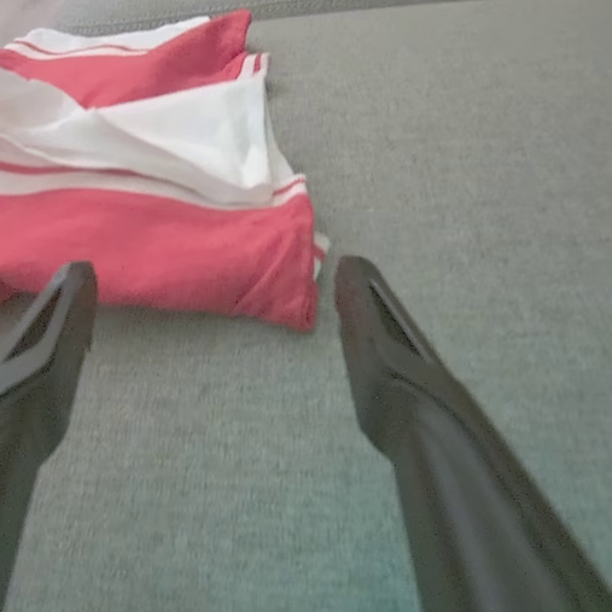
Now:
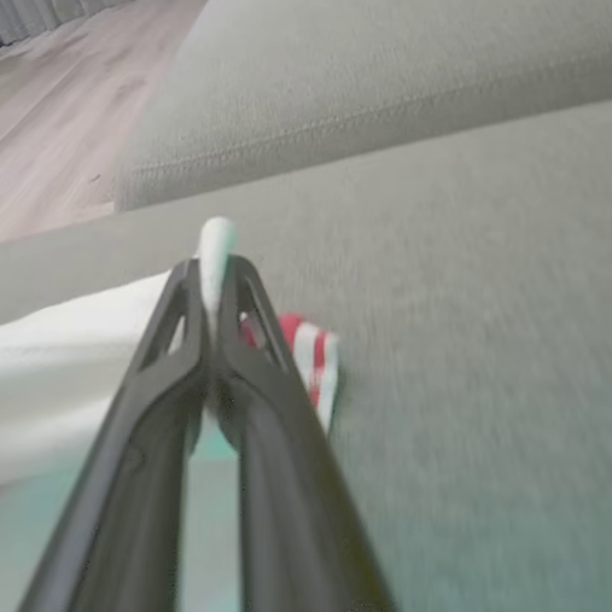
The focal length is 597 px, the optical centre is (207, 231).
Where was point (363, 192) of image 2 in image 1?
[268, 30]
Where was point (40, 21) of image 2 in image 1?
out of view
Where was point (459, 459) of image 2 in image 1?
[306, 142]
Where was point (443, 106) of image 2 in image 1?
[339, 4]
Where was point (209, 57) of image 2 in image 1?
out of view
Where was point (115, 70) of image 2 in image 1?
out of view
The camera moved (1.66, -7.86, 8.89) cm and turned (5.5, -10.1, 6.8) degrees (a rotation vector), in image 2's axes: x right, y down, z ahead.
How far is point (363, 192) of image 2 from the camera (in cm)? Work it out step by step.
Match in image 1: (268, 30)
Lens distortion: small
Without the rotation = (268, 30) rotated by (-5.5, 10.1, -6.8) degrees = (353, 75)
Shift in y = 75 − 192 = -117 px
Pixels from centre = 75 − 231 = -156 px
Depth = (focal length × move down − pixels from centre × move ahead) ÷ shift = (597 × (-7.86) − (-156) × 8.89) ÷ (-117) = (-4692.42 − (-1386.84)) ÷ (-117) = -3305.58 ÷ (-117) = 28.3 cm
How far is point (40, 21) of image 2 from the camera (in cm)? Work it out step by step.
Match in image 1: out of view, so can't triangulate
Depth by eye ≈ 371.6 cm
